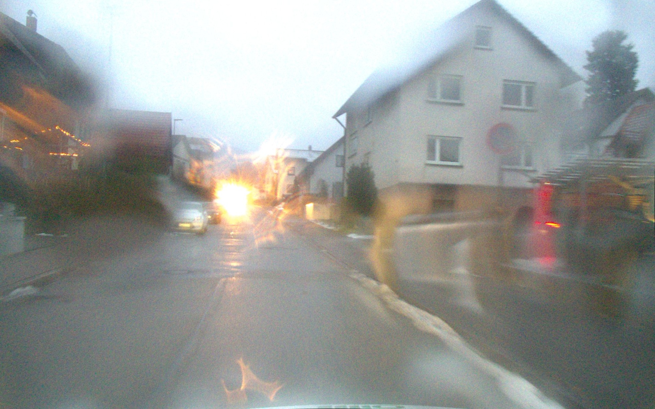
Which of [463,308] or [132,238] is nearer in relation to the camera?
[463,308]

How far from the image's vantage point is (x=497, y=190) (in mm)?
27421

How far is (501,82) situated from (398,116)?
5569 mm

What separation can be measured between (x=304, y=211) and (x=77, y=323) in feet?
139

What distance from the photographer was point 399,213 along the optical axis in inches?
1036

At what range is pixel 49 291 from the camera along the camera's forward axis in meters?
9.63

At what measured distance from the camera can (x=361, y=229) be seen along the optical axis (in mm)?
26992

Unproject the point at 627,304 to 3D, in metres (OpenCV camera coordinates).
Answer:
(3.88, 1.30, 7.26)

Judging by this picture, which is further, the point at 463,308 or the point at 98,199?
the point at 98,199

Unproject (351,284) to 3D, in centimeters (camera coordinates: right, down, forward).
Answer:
(38, 161, 1120)

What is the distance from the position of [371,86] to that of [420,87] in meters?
5.52

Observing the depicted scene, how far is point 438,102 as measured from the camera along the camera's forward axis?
27102 millimetres

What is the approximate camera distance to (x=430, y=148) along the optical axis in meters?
31.9

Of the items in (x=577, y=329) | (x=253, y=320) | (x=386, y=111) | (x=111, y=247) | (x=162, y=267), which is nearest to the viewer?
(x=577, y=329)

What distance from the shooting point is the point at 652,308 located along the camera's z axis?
267 inches

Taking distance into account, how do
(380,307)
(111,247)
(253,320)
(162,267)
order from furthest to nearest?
(111,247)
(162,267)
(380,307)
(253,320)

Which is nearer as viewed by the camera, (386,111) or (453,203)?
(453,203)

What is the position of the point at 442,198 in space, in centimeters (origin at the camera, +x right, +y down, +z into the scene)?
(534, -14, 2683)

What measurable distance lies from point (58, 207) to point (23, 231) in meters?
6.28

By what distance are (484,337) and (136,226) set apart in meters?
24.2

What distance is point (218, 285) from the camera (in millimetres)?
10652

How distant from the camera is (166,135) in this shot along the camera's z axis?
4302 cm

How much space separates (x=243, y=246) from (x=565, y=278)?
40.1ft
